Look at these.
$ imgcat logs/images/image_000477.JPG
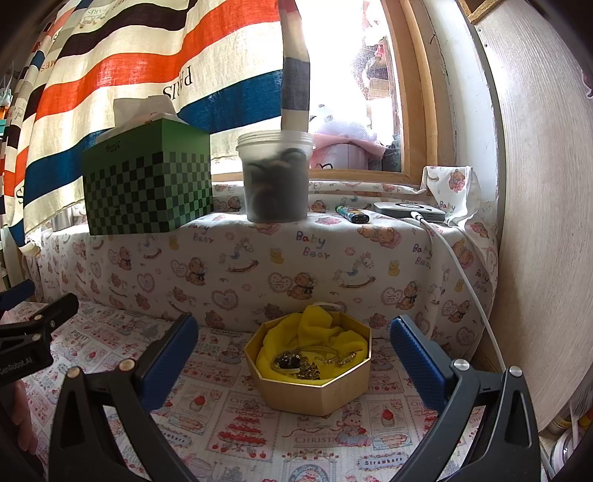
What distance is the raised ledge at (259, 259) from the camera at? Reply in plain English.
The estimated depth of the raised ledge at (259, 259) from the camera is 25.3 cm.

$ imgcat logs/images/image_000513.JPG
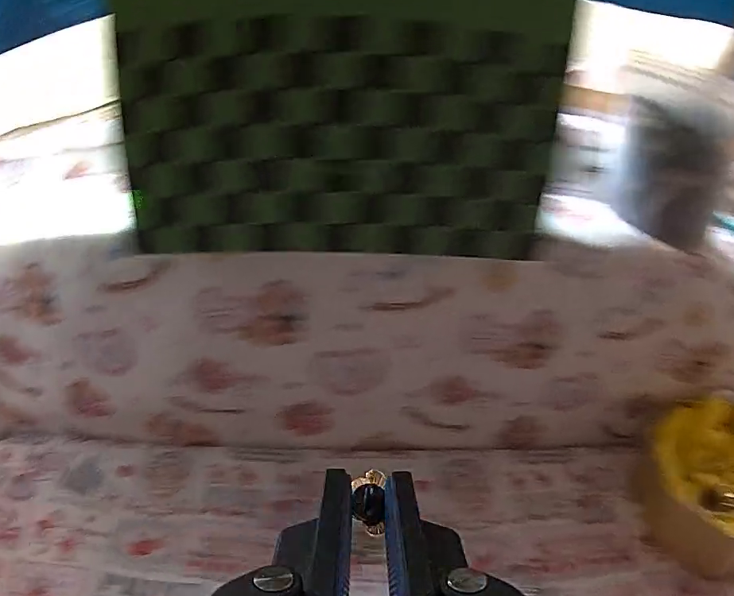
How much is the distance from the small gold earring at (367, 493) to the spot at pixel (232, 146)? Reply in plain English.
The small gold earring at (367, 493) and the spot at pixel (232, 146) sit about 12.6 cm from each other.

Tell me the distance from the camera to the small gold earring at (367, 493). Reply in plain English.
The depth of the small gold earring at (367, 493) is 11.4 cm.

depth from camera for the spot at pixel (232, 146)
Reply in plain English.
Relative to the camera, the spot at pixel (232, 146) sits at a depth of 16.6 cm.

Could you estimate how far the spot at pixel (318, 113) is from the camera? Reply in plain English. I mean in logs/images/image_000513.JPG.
The z-distance from the camera to the spot at pixel (318, 113) is 16.2 cm.

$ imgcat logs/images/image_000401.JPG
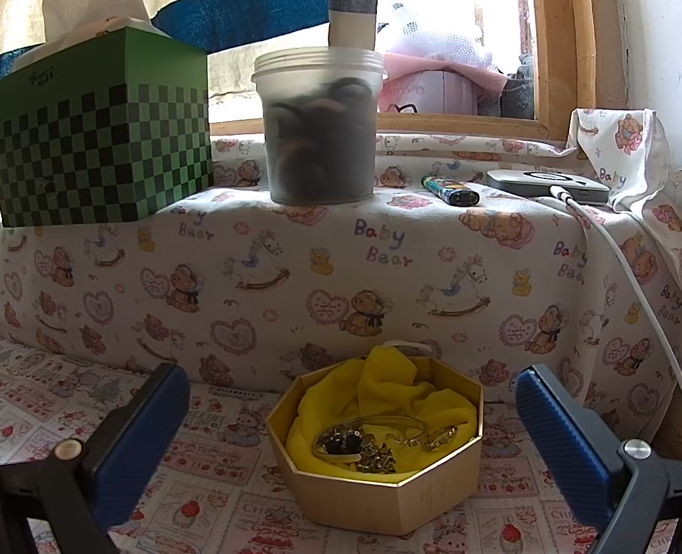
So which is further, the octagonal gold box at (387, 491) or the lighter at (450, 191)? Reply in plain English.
Checking the octagonal gold box at (387, 491) against the lighter at (450, 191), the farther from the camera turns out to be the lighter.

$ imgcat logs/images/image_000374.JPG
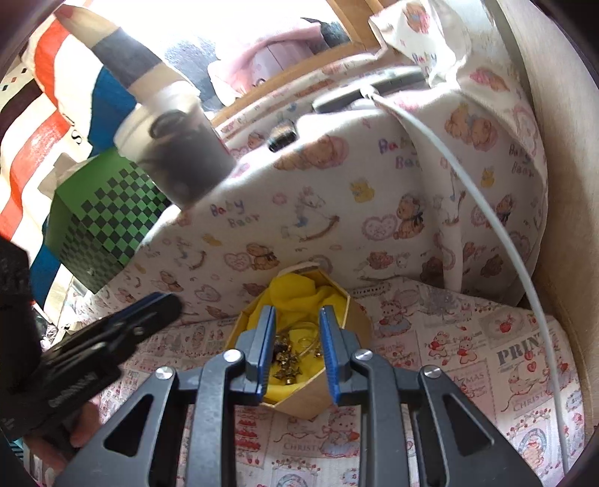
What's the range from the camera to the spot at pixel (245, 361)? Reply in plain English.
Relative to the camera, the spot at pixel (245, 361) sits at a depth of 7.6 cm.

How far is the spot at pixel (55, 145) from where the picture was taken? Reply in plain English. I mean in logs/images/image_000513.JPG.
The photo places the spot at pixel (55, 145) at a depth of 27.7 cm.

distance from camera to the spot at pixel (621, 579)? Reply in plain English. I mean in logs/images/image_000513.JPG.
The spot at pixel (621, 579) has a depth from the camera of 20.3 cm.

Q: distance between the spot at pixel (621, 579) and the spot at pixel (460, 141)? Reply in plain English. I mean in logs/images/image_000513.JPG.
The actual distance between the spot at pixel (621, 579) and the spot at pixel (460, 141) is close to 23.2 cm.

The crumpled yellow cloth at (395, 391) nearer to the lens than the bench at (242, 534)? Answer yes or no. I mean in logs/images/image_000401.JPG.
No

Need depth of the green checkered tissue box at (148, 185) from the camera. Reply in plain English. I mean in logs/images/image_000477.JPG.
The green checkered tissue box at (148, 185) sits 21.1 cm from the camera.

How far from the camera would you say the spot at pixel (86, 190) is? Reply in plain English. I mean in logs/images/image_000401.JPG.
Relative to the camera, the spot at pixel (86, 190) sits at a depth of 22.4 cm.

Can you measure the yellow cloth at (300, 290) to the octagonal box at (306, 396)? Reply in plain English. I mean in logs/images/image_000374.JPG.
The yellow cloth at (300, 290) and the octagonal box at (306, 396) are 9.4 cm apart.

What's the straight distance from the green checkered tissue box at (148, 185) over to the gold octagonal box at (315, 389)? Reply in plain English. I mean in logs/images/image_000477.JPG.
The real-world distance between the green checkered tissue box at (148, 185) and the gold octagonal box at (315, 389) is approximately 26.2 cm.

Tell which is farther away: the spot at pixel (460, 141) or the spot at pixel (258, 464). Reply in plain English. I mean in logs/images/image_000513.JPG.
From the camera's viewpoint, the farther of the spot at pixel (460, 141) and the spot at pixel (258, 464) is the spot at pixel (258, 464).

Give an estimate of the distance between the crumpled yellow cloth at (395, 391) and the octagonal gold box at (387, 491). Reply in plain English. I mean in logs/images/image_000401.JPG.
The distance from the crumpled yellow cloth at (395, 391) to the octagonal gold box at (387, 491) is 9.4 cm.

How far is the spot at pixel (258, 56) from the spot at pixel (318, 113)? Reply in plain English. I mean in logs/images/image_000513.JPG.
In the real scene, the spot at pixel (258, 56) and the spot at pixel (318, 113) are separated by 3.0 cm, point to point.

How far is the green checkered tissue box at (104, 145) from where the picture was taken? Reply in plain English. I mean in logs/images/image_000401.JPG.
The camera is separated from the green checkered tissue box at (104, 145) by 21.0 cm.

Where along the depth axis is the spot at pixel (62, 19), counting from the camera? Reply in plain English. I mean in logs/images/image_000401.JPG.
The camera sees the spot at pixel (62, 19) at a depth of 22.0 cm.

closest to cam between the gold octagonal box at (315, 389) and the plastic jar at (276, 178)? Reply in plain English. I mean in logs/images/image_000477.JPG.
Measured from the camera, the closer of the gold octagonal box at (315, 389) and the plastic jar at (276, 178) is the gold octagonal box.

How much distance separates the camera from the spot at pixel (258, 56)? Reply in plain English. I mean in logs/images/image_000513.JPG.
As far as I can tell, the spot at pixel (258, 56) is 14.9 cm from the camera.

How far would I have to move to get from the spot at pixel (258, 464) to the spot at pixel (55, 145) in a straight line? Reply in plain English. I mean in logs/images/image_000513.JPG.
The 3D distance between the spot at pixel (258, 464) and the spot at pixel (55, 145) comes to 25.6 cm.

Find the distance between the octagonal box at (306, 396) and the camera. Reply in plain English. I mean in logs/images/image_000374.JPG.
As far as I can tell, the octagonal box at (306, 396) is 12.2 cm from the camera.

